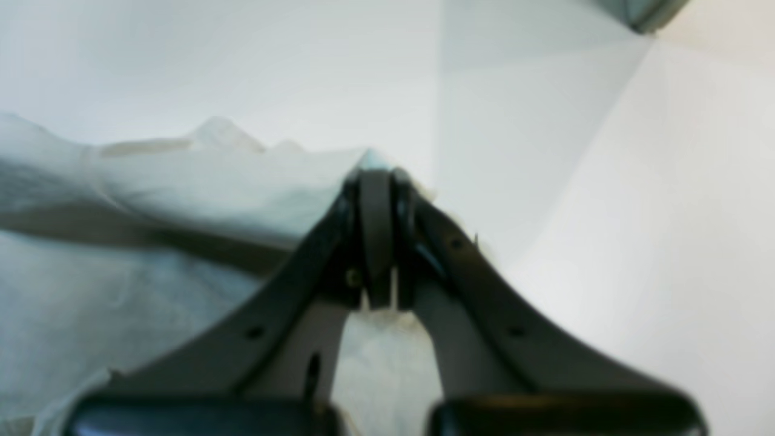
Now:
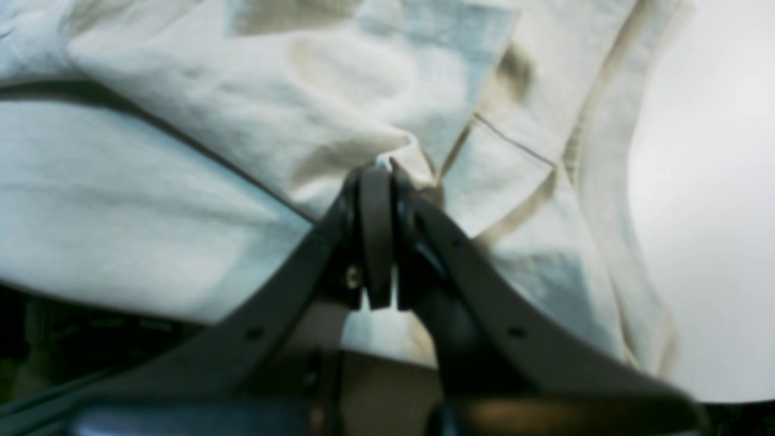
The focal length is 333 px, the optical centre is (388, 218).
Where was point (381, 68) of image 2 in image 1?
out of view
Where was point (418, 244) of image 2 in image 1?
on the gripper
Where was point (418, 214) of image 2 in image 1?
on the gripper
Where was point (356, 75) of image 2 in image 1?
out of view
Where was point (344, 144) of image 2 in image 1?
out of view
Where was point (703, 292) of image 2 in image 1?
out of view
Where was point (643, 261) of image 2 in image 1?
out of view
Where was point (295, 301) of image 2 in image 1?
on the gripper
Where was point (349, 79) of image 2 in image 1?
out of view
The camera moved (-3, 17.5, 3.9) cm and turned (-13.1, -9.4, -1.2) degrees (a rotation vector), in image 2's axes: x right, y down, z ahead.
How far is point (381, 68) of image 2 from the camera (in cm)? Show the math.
Same point in image 1: out of view, so can't triangulate
Estimated depth ≈ 13.4 cm
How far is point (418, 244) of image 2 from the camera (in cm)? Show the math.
Same point in image 1: it moves with the camera, so can't triangulate
Estimated depth ≈ 8.9 cm
